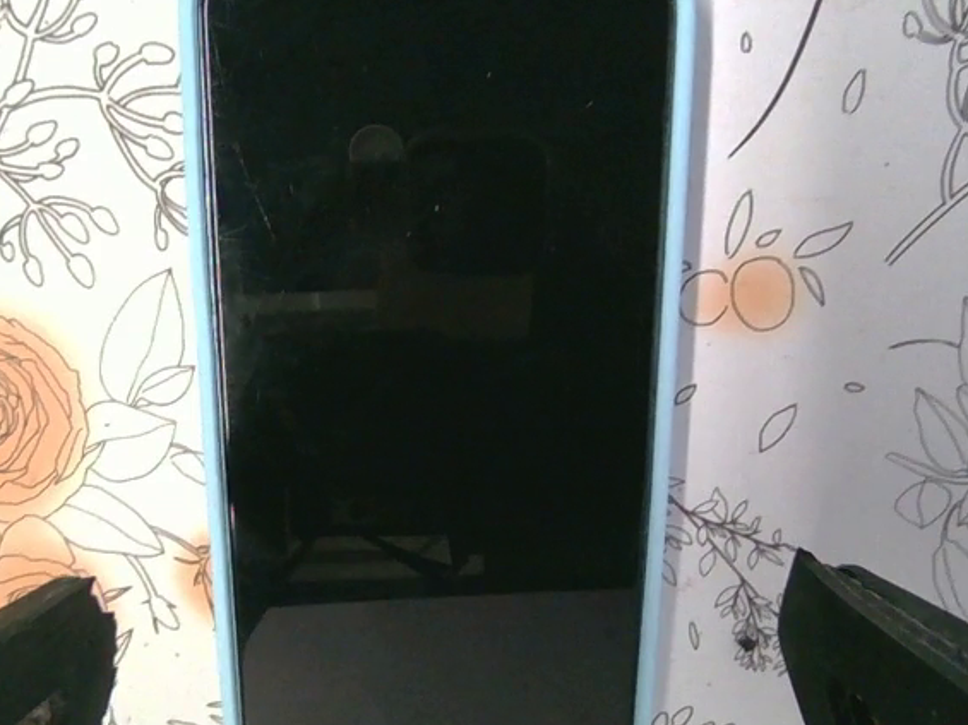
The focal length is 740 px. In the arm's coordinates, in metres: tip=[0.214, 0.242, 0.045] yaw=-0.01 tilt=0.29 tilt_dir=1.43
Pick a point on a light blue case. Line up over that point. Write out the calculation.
Light blue case: pixel (209, 422)
Going straight down, the gripper lands at: (457, 509)
Gap right in the picture: about -0.043 m
Gap up in the picture: about 0.016 m
Picture right, in the arm's axes = (cos(yaw), sin(yaw)) = (cos(-0.01), sin(-0.01)) = (1.000, -0.010)
Picture up, in the arm's axes = (-sin(yaw), cos(yaw)) = (0.010, 1.000)
Move = gap right * picture right + gap up * picture up = -0.043 * (1.000, -0.010) + 0.016 * (0.010, 1.000) = (-0.043, 0.016) m
Target = tip + move = (0.214, 0.242) + (-0.043, 0.016) = (0.171, 0.258) m
Distance to move = sqrt((-0.043)^2 + 0.016^2) = 0.046 m
Lined up before the move (within 0.02 m)? 0.046 >= 0.02, so no
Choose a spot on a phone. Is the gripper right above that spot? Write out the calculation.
Phone: pixel (436, 79)
Going straight down, the gripper lands at: (457, 509)
Gap right in the picture: about -0.002 m
Gap up in the picture: about 0.073 m
Picture right, in the arm's axes = (cos(yaw), sin(yaw)) = (cos(-0.01), sin(-0.01)) = (1.000, -0.010)
Picture up, in the arm's axes = (-sin(yaw), cos(yaw)) = (0.010, 1.000)
Move = gap right * picture right + gap up * picture up = -0.002 * (1.000, -0.010) + 0.073 * (0.010, 1.000) = (-0.001, 0.073) m
Target = tip + move = (0.214, 0.242) + (-0.001, 0.073) = (0.213, 0.315) m
Distance to move = sqrt((-0.001)^2 + 0.073^2) = 0.073 m
Lined up (within 0.02 m)? 0.073 >= 0.02, so no
